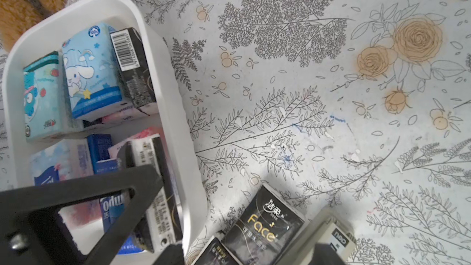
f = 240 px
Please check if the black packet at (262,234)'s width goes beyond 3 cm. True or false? True.
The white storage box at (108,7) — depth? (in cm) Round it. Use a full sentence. The camera is separated from the white storage box at (108,7) by 23 cm.
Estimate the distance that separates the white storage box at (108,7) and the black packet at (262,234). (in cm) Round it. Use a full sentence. As the crow flies, the white storage box at (108,7) to the black packet at (262,234) is 24 cm.
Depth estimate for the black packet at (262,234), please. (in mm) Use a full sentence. From the lens, the black packet at (262,234) is about 209 mm away.
